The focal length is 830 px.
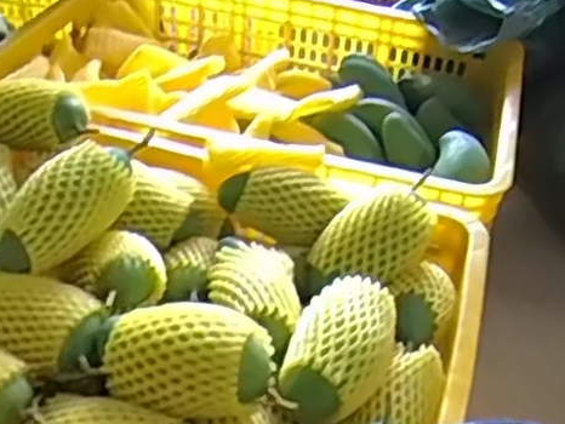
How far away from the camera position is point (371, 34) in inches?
44.97

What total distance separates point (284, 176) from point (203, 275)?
0.116 meters

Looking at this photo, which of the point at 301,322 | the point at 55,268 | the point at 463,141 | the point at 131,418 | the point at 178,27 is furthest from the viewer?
the point at 178,27

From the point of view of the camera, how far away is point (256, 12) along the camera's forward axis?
1167 mm

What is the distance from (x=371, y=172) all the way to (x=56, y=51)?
17.91 inches

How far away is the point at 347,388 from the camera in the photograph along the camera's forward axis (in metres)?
0.565

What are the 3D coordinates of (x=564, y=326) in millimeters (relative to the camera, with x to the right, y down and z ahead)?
(395, 161, 1143)

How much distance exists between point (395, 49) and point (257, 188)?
0.481 m

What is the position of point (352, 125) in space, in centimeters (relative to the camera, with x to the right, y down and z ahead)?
(8.5, -10.5, 99.8)

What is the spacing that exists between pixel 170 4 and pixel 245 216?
0.546 metres

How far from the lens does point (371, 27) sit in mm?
1135

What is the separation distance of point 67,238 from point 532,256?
0.717 metres

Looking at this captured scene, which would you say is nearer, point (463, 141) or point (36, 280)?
point (36, 280)

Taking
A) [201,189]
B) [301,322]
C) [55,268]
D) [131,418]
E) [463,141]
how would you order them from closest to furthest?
1. [131,418]
2. [301,322]
3. [55,268]
4. [201,189]
5. [463,141]

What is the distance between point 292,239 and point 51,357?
0.795 ft

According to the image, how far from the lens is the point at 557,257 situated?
1.118 metres

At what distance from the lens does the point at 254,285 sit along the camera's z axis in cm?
64.2

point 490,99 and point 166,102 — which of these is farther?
point 490,99

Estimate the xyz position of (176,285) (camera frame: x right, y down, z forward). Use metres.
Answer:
(-0.087, 0.060, 0.699)

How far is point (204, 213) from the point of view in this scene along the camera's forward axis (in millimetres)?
789

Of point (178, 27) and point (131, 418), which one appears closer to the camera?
point (131, 418)

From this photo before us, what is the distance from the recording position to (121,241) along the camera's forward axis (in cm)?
66.5

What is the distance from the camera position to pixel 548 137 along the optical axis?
3.481ft
